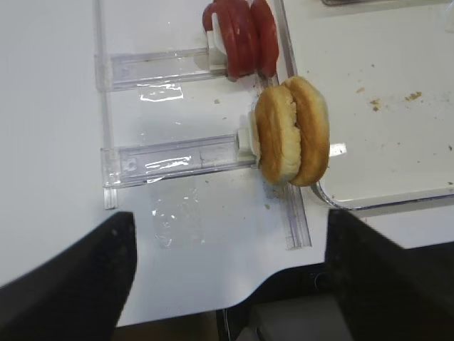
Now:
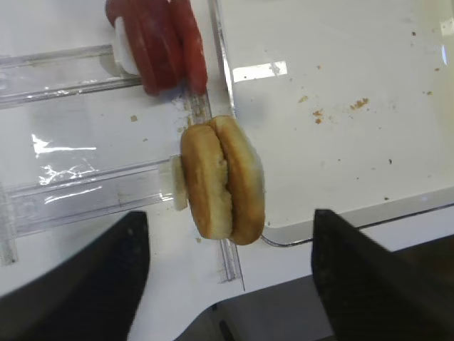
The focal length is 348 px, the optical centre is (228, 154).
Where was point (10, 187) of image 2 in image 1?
[119, 148]
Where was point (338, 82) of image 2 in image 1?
[392, 78]
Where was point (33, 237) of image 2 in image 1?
[131, 189]
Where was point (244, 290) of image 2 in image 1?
[313, 261]
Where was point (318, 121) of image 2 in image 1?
[375, 109]
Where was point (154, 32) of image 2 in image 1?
[240, 21]
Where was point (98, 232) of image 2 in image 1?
[182, 190]
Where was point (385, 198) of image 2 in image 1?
[449, 183]
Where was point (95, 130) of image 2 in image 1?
[186, 108]
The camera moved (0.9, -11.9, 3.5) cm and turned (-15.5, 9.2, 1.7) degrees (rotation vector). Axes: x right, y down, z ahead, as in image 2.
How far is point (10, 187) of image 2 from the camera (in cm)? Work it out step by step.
Same point in image 1: (119, 148)
Lens distortion: small
With the camera's turn undone = (119, 148) rotated by (15.5, -9.2, -1.7) degrees = (45, 52)
Shift in y = 52 - 187 = -135 px
Pixels from centre = 52 - 154 = -102 px
Depth = (focal length * move down - pixels from centre * move ahead) / shift = (348 * (-11.9) - (-102) * 3.5) / (-135) = (-4141.2 - (-357)) / (-135) = -3784.2 / (-135) = 28.0 cm
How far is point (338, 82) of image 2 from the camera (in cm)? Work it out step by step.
Same point in image 1: (392, 78)
Lens distortion: small
With the camera's turn undone = (392, 78) rotated by (15.5, -9.2, -1.7) degrees = (337, -26)
Shift in y = -26 - 82 = -108 px
Pixels from centre = -26 - 154 = -180 px
Depth = (focal length * move down - pixels from centre * move ahead) / shift = (348 * (-11.9) - (-180) * 3.5) / (-108) = (-4141.2 - (-630)) / (-108) = -3511.2 / (-108) = 32.5 cm
